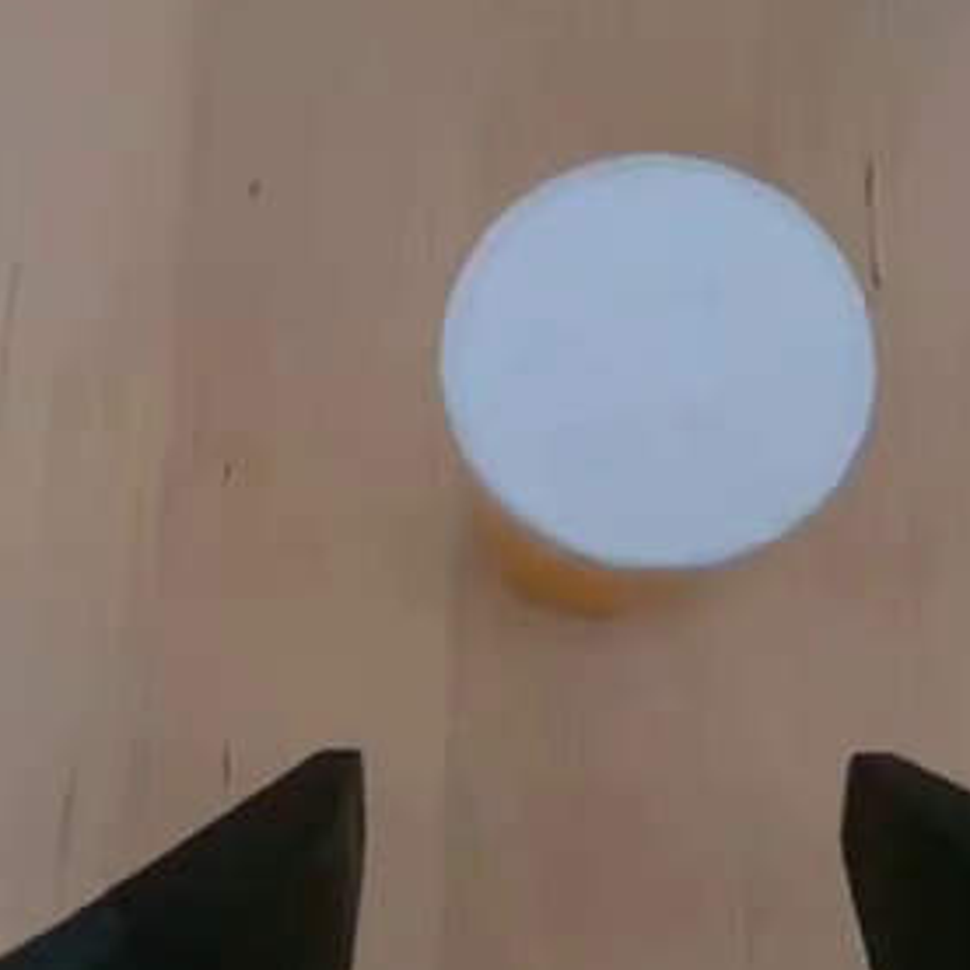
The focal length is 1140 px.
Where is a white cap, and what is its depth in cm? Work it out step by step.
Location: (660, 334)
Endpoints: (442, 360), (873, 360)
Size in pixels = 873 - 442 = 431 px
True size ≈ 4.4 cm
Distance from the camera = focal length × true size / size in pixels = 1140 × 4.4 / 431 = 11.6 cm
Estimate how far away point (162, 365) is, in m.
0.178
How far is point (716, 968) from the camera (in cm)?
16.9
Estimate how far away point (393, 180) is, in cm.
18.3
